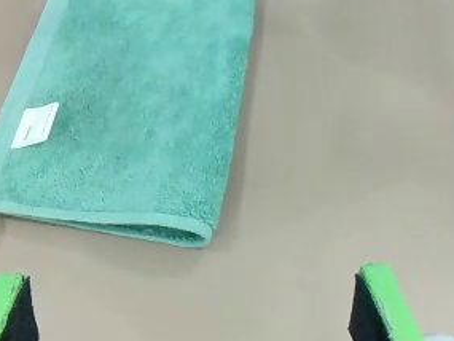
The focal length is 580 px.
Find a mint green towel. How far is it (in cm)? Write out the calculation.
Location: (139, 43)
Edges: (27, 46), (244, 79)
Apparent size = √((244 - 27)² + (79 - 46)²) = 219 px
Actual size ≈ 17.0 cm
Distance = focal length · actual size / apparent size = 580 · 17.0 / 219 = 45.0 cm
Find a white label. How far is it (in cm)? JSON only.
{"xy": [37, 121], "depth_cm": 39.5}
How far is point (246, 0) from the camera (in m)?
0.460
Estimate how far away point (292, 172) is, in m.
0.383
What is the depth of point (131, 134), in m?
0.387
